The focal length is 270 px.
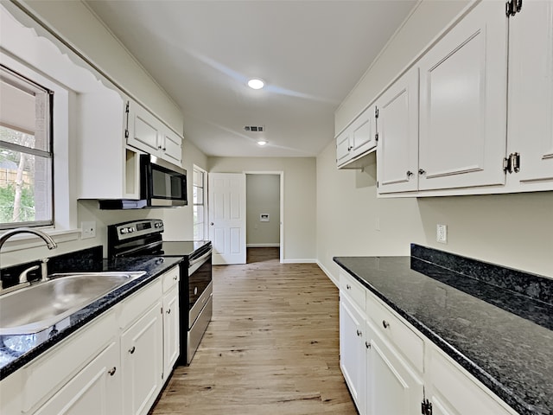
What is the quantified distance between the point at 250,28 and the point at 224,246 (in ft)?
15.5

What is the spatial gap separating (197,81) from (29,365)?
225cm

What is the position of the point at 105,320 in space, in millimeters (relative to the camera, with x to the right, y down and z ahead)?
(-753, 497, 1179)

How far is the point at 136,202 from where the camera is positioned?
2016 mm

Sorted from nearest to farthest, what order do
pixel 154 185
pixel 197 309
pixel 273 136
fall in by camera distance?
pixel 154 185
pixel 197 309
pixel 273 136

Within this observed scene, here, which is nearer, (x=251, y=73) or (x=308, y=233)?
(x=251, y=73)

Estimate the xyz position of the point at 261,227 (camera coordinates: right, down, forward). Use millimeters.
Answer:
(-510, 685, 9016)

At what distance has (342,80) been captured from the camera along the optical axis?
239 cm

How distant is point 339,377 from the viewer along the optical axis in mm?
2074

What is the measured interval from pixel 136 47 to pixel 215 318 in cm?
273

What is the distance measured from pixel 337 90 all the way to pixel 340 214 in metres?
2.08

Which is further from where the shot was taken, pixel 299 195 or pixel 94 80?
pixel 299 195

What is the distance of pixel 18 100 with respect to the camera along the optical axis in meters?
1.56

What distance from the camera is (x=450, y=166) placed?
1217mm

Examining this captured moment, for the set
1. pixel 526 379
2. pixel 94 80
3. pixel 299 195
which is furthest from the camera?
pixel 299 195

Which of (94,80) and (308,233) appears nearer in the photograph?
(94,80)

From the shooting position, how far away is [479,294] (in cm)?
123

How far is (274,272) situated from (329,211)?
5.31ft

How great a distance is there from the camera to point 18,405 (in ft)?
2.50

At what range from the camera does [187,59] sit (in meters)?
2.03

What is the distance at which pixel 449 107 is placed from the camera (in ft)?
4.00

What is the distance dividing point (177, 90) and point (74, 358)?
2.33 meters

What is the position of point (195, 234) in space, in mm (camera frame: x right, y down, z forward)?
(-1637, 551, 5414)
